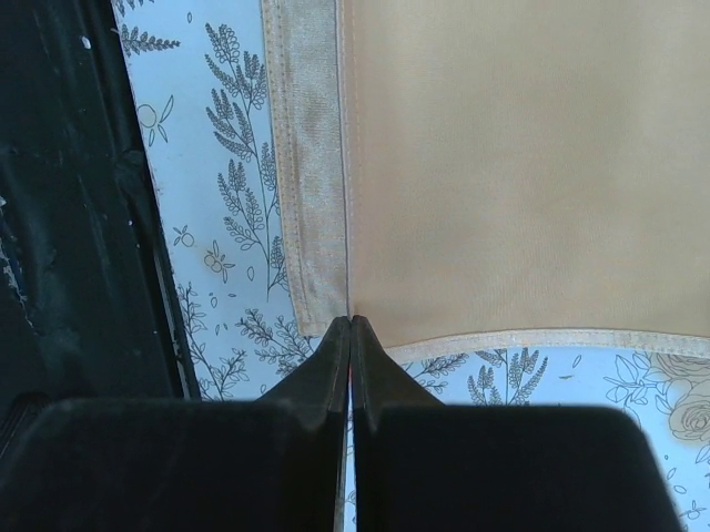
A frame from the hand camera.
How much more distant than point (494,121) is point (102,347) in millimeters? Answer in JSON.
=> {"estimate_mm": 57}
What's the distance from my viewpoint to point (671,293) in millimeters? Answer in JSON.
=> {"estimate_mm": 176}
Tell me how far into the scene point (555,141) sits, measured from the camera. Use millimeters. Answer in JSON.
=> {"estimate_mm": 159}
I need the actual distance from point (601,513) to point (671,293), not the on-screen one. Use millimeters. Answer in JSON.
=> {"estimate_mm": 185}
